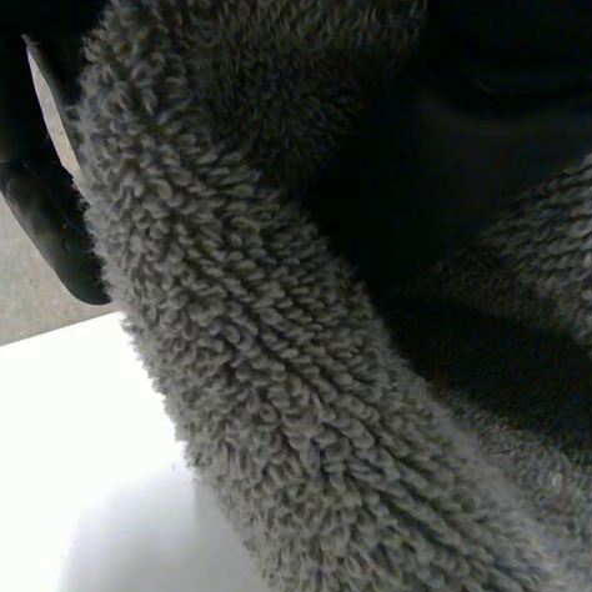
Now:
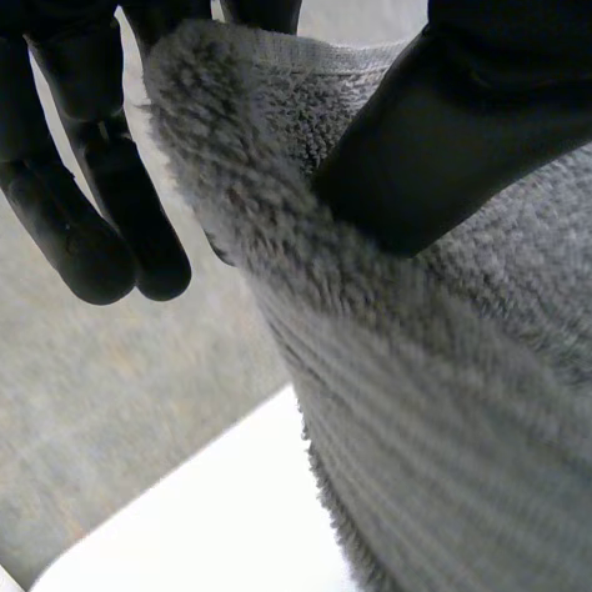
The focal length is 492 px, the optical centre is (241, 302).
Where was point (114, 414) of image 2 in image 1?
[24, 249]
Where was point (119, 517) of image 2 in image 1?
out of view
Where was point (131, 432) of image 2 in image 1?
[37, 274]
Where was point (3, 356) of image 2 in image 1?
out of view
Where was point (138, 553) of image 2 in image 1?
out of view
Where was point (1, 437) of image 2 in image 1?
out of view
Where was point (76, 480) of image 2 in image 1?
out of view
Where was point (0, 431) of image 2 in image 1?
out of view
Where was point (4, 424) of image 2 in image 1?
out of view
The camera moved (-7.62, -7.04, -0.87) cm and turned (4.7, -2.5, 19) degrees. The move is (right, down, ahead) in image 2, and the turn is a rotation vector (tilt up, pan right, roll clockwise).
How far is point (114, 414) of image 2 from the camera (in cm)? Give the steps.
Same point in image 1: (24, 249)
Lens distortion: small
With the camera's turn undone = (24, 249) rotated by (-4.7, 2.5, -19) degrees = (50, 358)
Shift in x = 50 - 114 = -64 px
Pixels from centre = 50 - 241 = -191 px
Depth = (focal length * move right - pixels from centre * move ahead) / shift = (492 * (-7.62) - (-191) * (-0.87)) / (-64) = (-3749.04 - 166.17) / (-64) = -3915.21 / (-64) = 61.2 cm
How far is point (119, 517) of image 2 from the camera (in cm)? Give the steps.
Same point in image 1: out of view, so can't triangulate
Estimated depth ≈ 60.1 cm
